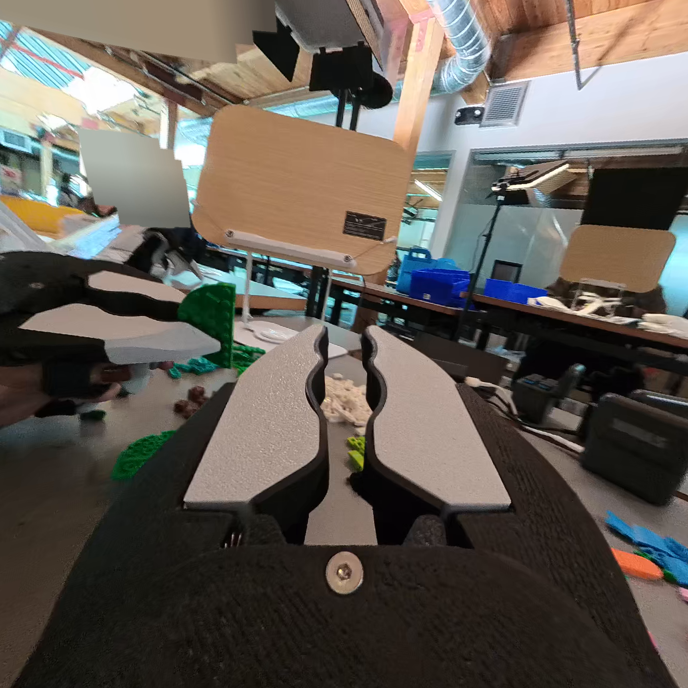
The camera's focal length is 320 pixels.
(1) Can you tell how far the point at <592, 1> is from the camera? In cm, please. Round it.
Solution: 279 cm
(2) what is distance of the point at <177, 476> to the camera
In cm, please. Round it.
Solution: 7 cm
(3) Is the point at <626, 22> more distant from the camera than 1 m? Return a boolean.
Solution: true
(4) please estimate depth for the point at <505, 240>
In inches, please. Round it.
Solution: 143 in
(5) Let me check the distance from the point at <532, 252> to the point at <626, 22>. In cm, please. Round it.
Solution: 193 cm
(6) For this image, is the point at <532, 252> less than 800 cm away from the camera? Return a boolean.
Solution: true
